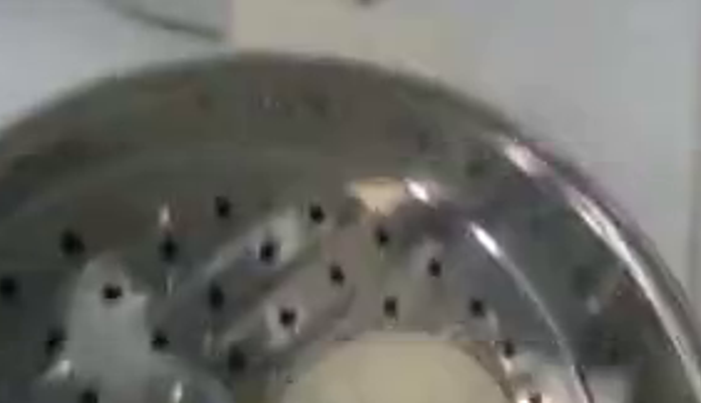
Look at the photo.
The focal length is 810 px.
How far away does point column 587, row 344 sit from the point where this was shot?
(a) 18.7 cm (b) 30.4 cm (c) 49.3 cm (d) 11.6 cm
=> (b) 30.4 cm
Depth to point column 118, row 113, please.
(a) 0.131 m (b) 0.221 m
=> (b) 0.221 m
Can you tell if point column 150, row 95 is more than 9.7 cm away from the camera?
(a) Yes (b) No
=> (a) Yes
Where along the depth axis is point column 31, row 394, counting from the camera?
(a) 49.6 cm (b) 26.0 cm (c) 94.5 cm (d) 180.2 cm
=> (b) 26.0 cm
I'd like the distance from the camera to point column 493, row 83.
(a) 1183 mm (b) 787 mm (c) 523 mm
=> (c) 523 mm
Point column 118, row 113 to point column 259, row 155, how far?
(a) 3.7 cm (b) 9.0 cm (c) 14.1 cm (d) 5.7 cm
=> (b) 9.0 cm
